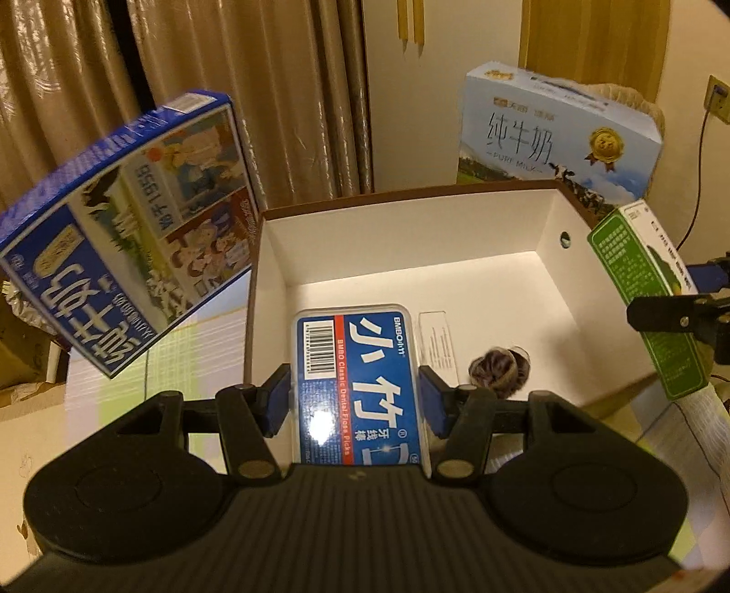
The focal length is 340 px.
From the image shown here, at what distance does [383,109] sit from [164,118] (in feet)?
3.123

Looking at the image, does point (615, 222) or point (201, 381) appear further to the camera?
point (201, 381)

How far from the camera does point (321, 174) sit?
4.394 feet

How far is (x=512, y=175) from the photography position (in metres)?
0.430

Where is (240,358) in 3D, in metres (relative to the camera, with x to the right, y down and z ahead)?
(-0.128, 0.075, 0.354)

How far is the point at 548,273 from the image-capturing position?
0.397 m

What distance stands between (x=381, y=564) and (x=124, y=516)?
4.2 centimetres

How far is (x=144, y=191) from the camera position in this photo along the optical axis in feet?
0.884

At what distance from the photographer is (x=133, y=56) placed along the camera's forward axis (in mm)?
776

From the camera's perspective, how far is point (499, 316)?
0.365 m

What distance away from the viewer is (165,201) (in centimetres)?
29.3

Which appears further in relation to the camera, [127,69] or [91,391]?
[127,69]

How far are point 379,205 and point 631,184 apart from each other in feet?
1.091

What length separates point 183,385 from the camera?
333 mm

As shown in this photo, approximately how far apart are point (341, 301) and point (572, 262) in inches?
11.00

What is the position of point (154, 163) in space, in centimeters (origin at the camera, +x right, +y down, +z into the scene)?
(-18.9, -11.9, 26.2)

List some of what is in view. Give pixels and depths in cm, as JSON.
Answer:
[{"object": "blue floss-pick case", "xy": [358, 381], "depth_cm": 13.8}, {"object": "open brown box", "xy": [555, 219], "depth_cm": 36.1}]
